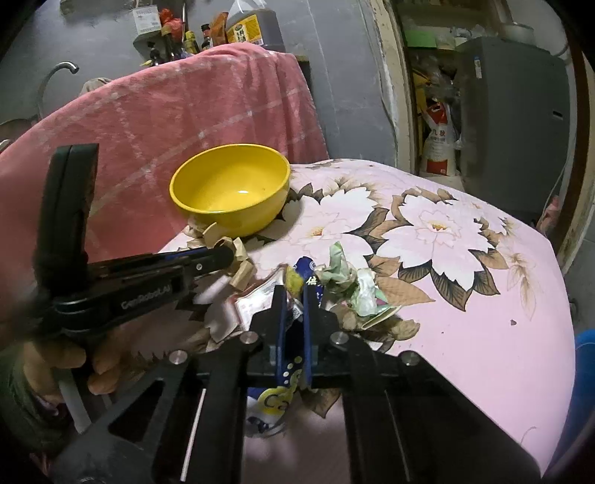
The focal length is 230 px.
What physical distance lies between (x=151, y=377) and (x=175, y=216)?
265mm

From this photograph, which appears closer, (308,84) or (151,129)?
(151,129)

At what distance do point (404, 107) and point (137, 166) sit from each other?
59.3 centimetres

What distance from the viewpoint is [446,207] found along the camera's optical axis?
194mm

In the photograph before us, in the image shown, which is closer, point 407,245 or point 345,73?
point 407,245

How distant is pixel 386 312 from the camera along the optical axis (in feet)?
0.46

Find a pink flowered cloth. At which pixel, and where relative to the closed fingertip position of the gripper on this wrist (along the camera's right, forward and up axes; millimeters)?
[465,298], offset (133, 7, -12)

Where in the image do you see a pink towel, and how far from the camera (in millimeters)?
[167, 111], 233 millimeters

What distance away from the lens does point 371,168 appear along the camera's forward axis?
0.28 meters

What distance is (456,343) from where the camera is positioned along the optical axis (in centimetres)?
11.6

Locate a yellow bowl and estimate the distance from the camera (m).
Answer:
(231, 189), 0.302 m

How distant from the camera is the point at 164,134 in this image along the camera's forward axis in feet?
0.79

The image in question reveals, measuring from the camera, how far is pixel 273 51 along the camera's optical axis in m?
0.37

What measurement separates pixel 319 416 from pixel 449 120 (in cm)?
155.7

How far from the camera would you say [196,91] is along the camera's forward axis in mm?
260

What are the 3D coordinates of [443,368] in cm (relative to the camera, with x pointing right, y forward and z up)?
(9.9, 10.8, -8.7)

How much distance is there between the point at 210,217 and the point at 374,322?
16.1 centimetres

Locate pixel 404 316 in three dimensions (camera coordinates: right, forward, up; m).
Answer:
(0.083, 0.149, -0.059)

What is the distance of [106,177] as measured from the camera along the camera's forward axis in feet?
0.61

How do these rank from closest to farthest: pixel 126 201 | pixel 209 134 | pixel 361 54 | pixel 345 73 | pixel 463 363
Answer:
pixel 463 363, pixel 126 201, pixel 209 134, pixel 361 54, pixel 345 73
